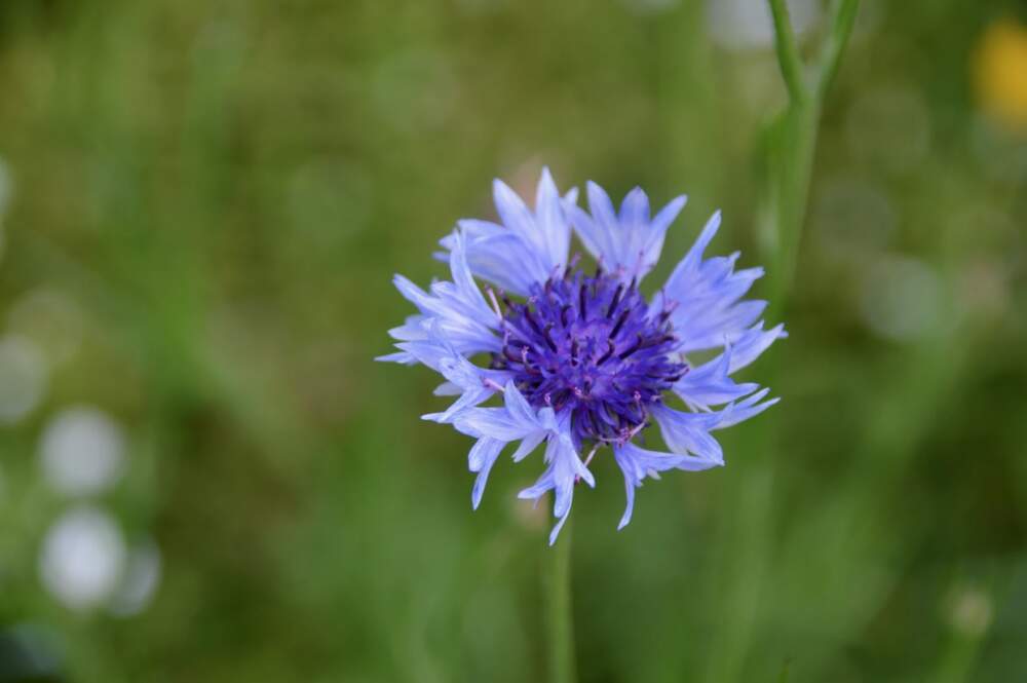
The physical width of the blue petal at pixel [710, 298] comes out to 14mm.
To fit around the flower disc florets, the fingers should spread 19mm.
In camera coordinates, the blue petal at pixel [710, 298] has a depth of 182mm.
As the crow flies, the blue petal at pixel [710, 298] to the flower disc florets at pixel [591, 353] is 15mm.
